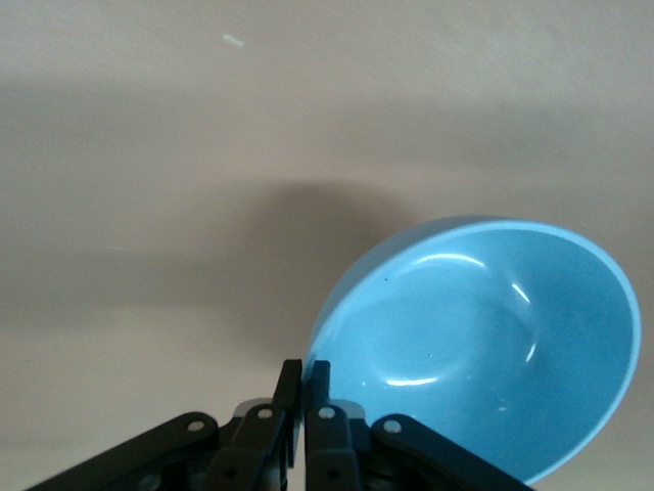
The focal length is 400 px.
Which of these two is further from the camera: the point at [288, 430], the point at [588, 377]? The point at [588, 377].
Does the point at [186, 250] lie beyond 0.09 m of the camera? Yes.
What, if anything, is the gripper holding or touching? The gripper is holding a blue bowl by its rim.
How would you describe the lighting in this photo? Dim, with soft shadows
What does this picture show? A black robotic gripper holds a shiny light blue bowl by its edge above a plain beige surface.
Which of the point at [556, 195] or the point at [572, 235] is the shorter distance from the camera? The point at [572, 235].
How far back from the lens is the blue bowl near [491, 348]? About 0.186 m.
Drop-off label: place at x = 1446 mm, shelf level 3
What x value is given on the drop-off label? 1446 mm
